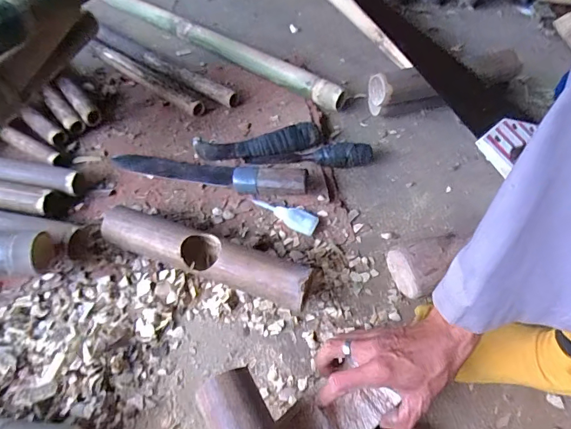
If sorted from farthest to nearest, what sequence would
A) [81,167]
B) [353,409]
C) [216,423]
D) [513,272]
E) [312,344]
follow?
1. [81,167]
2. [312,344]
3. [353,409]
4. [216,423]
5. [513,272]

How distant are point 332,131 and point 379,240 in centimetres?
23.3

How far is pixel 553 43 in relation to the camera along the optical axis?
0.863 meters

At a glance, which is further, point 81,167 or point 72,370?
point 81,167

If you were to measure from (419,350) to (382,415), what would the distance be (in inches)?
3.13

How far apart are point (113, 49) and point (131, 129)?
0.842 ft

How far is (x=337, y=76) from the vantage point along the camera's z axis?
793 mm

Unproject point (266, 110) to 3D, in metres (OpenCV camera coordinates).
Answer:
(-0.033, -0.185, 0.720)

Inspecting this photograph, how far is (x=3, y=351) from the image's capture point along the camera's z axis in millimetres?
449

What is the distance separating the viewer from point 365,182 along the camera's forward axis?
24.99 inches

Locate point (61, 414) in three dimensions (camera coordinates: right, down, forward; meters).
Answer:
(-0.232, 0.207, 0.417)

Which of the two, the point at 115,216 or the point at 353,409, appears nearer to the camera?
the point at 353,409

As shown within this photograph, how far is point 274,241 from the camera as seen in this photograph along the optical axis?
55.7 cm

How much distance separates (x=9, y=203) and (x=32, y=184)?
3.8 cm

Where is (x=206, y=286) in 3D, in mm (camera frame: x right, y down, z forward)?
(-100, 92, 513)

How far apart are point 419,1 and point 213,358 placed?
0.900m

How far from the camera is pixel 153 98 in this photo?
733mm

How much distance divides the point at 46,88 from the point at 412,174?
63.7 centimetres

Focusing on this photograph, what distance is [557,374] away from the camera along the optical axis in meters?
0.384

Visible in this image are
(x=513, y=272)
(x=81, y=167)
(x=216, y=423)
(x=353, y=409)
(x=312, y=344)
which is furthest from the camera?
(x=81, y=167)

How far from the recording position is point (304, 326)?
0.493 meters

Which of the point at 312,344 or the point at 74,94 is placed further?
the point at 74,94

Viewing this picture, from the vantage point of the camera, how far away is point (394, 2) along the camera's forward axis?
36.78 inches
